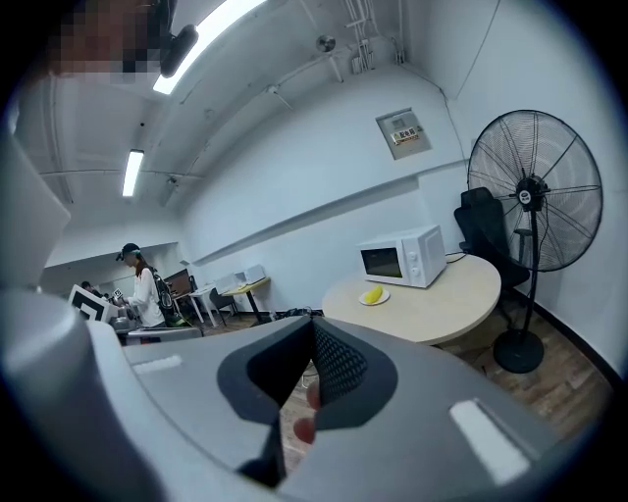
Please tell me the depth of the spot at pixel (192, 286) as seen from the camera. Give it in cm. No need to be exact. around 329 centimetres
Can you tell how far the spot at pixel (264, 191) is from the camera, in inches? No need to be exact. around 79 inches
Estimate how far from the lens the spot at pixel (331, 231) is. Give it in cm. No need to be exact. around 188 centimetres
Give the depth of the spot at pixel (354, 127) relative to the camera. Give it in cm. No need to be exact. around 141 centimetres
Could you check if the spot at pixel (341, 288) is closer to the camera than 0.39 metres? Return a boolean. false
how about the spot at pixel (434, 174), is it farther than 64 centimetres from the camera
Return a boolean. true
